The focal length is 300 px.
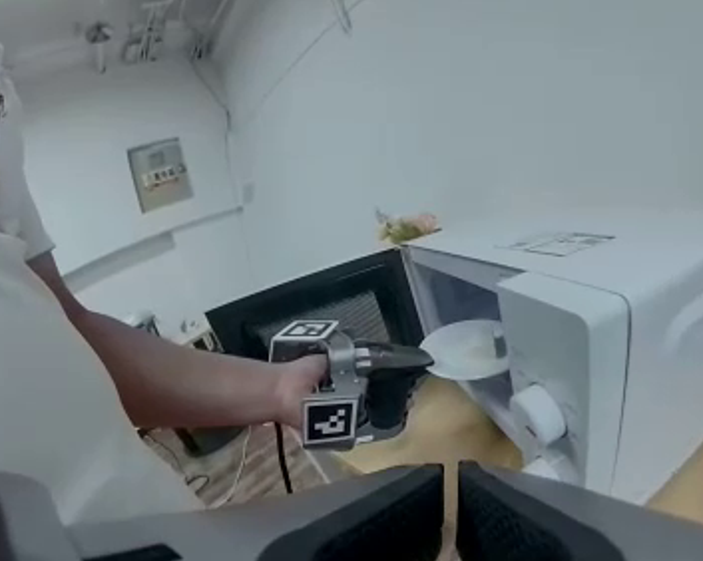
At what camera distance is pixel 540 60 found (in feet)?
2.455

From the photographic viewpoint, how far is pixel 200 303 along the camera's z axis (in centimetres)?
269.9

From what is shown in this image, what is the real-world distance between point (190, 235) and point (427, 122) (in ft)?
7.440

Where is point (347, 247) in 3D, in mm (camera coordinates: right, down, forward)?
(-27, -195, 1844)

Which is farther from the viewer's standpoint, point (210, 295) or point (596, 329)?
point (210, 295)

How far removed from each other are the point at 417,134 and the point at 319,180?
781 millimetres

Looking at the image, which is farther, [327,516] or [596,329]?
[596,329]

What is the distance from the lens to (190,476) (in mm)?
1637

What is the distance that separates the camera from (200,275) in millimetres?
2704

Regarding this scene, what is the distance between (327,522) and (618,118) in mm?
1094

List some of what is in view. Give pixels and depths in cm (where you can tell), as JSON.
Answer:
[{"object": "microwave", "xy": [620, 325], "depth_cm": 9.7}, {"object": "plate", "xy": [468, 349]}]

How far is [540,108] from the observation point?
799mm

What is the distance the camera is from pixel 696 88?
0.399m

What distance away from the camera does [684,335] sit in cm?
10.2

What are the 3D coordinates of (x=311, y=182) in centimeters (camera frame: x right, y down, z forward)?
(-26.2, -61.2, 193.0)

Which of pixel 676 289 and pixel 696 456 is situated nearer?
pixel 676 289

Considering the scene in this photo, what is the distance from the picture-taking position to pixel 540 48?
73.4cm

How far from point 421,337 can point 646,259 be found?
425 mm
